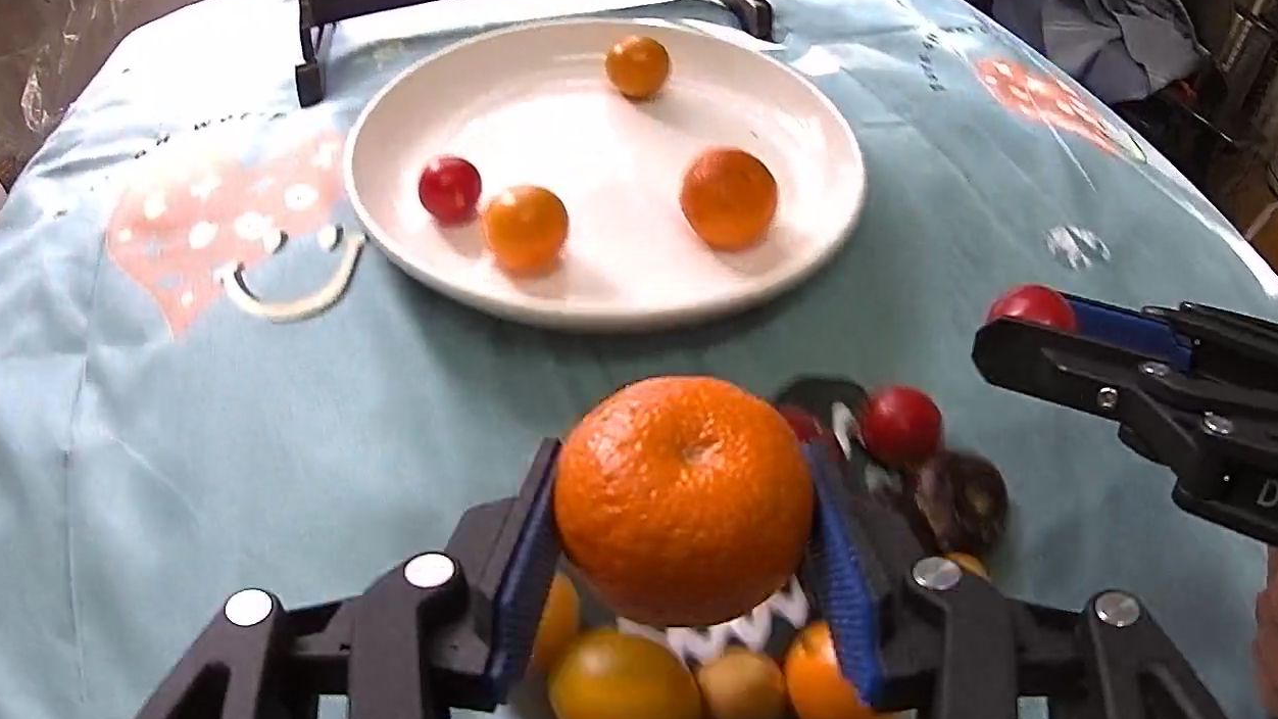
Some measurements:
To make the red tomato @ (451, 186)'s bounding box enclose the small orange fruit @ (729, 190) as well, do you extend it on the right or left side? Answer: right
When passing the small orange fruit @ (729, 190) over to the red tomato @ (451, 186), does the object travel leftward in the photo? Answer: yes
